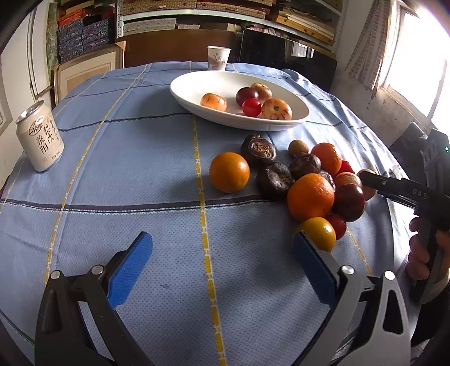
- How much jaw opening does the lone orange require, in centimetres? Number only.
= 3.7
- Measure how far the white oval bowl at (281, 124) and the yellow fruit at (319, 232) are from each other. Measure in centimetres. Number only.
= 14.7
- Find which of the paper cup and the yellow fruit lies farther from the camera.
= paper cup
